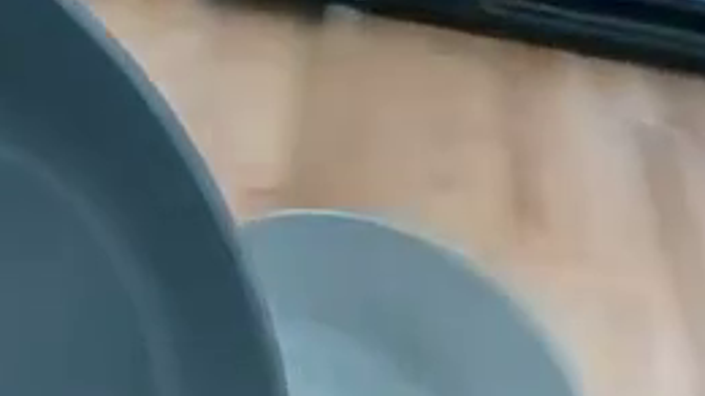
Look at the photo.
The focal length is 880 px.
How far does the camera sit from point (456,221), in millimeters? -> 539 mm or so.
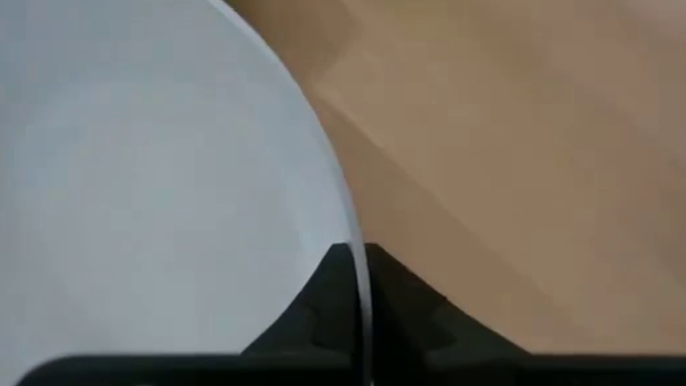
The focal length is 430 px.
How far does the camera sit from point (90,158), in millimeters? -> 131 mm or so.
